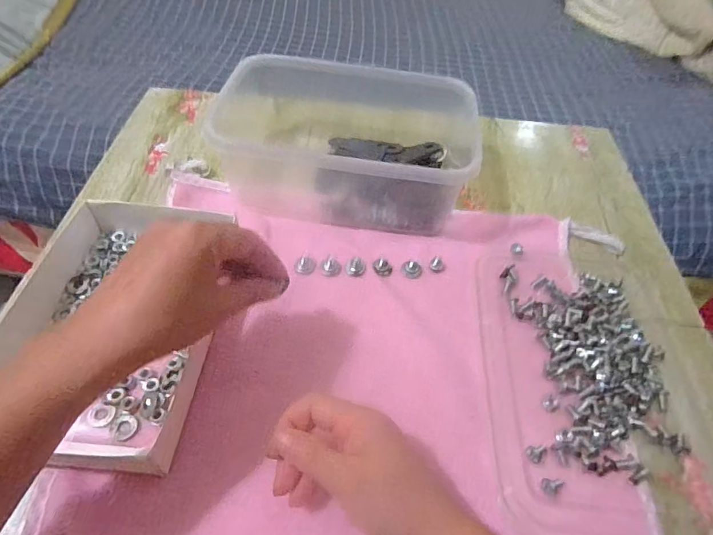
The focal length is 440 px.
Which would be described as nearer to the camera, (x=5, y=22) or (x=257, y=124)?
(x=257, y=124)

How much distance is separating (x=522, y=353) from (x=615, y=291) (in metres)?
0.114

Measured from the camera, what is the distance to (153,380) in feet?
1.039

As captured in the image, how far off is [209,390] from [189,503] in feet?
0.241

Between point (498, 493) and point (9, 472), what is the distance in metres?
0.270

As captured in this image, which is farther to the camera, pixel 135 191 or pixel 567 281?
pixel 135 191

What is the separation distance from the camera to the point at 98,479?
28.0 centimetres

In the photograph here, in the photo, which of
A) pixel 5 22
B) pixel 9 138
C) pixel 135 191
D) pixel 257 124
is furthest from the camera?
pixel 5 22

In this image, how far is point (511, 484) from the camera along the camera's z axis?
291 millimetres

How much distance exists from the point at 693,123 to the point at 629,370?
669 millimetres

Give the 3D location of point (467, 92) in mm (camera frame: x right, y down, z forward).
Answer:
(110, -173, 434)

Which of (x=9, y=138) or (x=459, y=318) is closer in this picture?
(x=459, y=318)

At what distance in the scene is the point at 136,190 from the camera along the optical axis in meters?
0.439

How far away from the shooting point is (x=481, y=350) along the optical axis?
0.346 meters

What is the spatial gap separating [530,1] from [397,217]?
0.975 meters

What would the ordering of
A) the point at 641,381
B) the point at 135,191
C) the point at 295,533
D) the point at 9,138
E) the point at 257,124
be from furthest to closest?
the point at 9,138 → the point at 257,124 → the point at 135,191 → the point at 641,381 → the point at 295,533

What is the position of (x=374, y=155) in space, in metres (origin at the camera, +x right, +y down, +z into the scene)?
(0.020, -0.124, 0.483)

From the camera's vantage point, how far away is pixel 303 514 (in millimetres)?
278

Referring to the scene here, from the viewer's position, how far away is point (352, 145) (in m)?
0.496

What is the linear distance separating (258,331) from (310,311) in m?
0.046

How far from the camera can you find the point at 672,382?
343 millimetres

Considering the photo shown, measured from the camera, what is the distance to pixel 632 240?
44.3 centimetres

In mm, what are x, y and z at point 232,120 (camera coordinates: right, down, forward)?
(-144, -170, 506)
